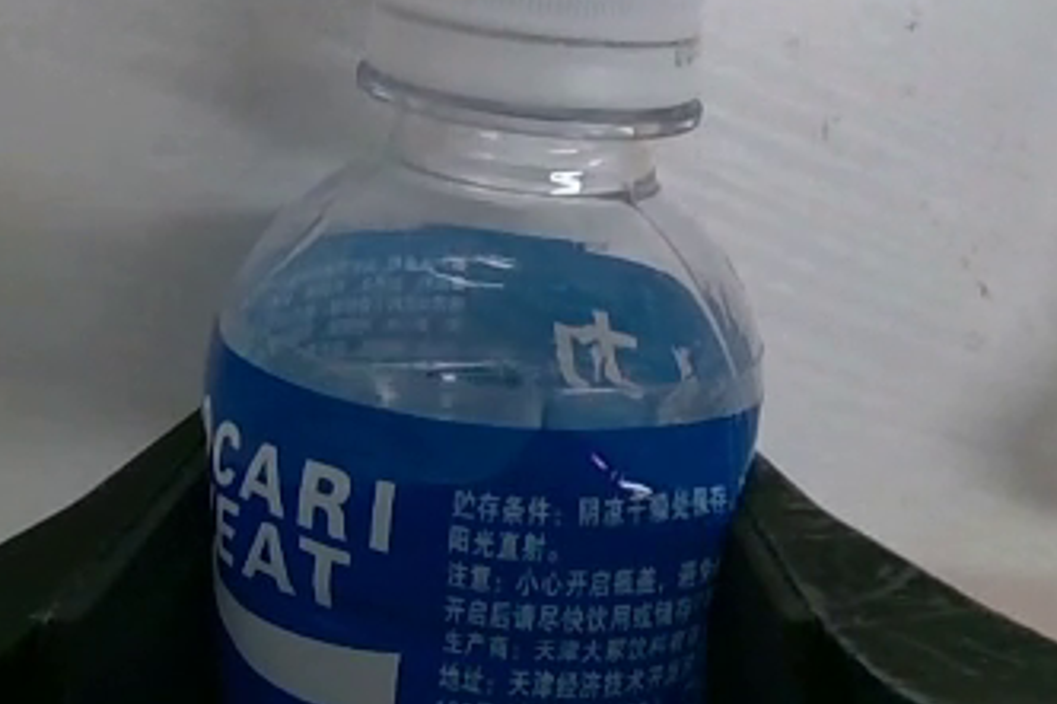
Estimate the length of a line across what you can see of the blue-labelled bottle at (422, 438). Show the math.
True size ≈ 5.1 cm
Opposite edges: (207, 434), (752, 446)
Size in the image = sqrt((752 - 207)^2 + (446 - 434)^2) = 545 px
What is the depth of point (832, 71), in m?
0.171
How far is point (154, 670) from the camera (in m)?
0.107
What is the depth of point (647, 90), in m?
0.111
